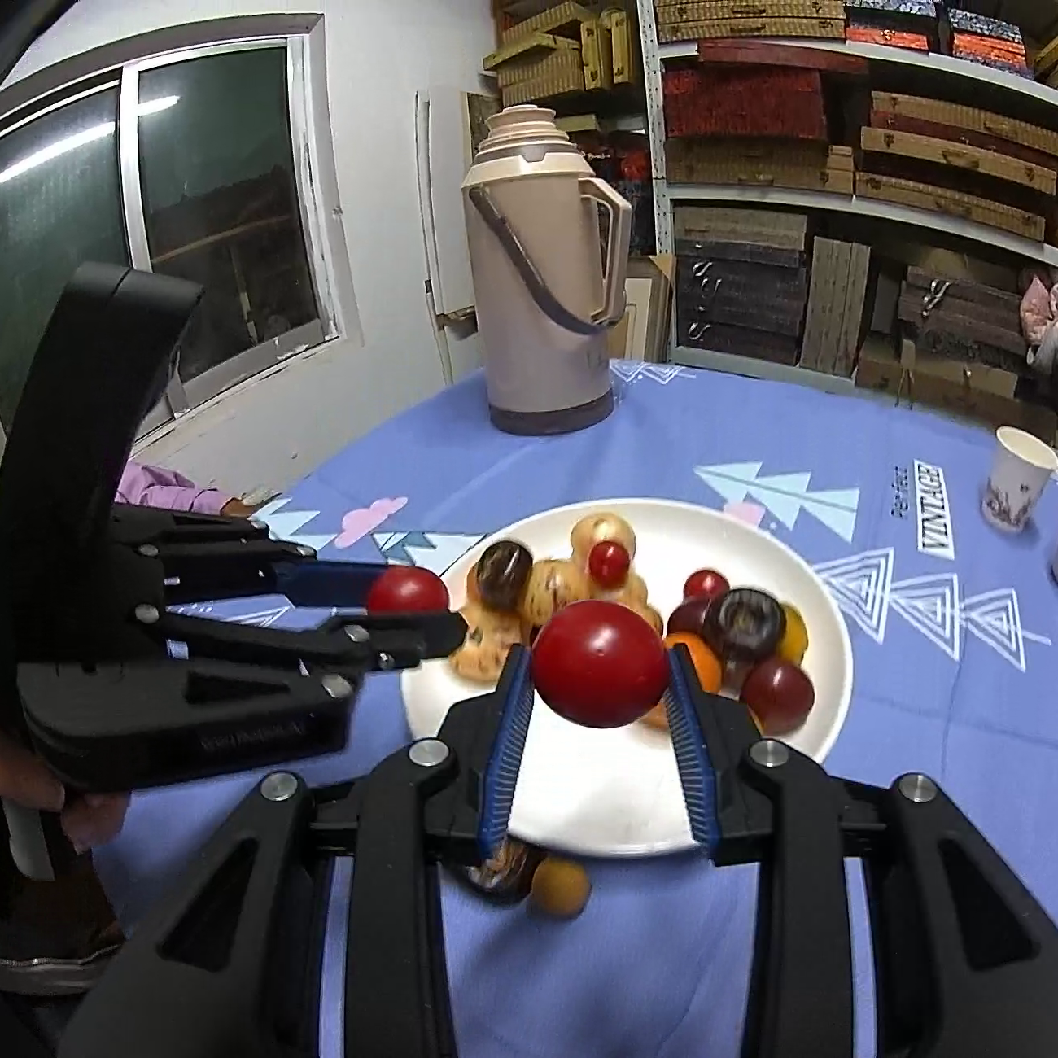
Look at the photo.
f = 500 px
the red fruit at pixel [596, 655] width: 1.2 inches
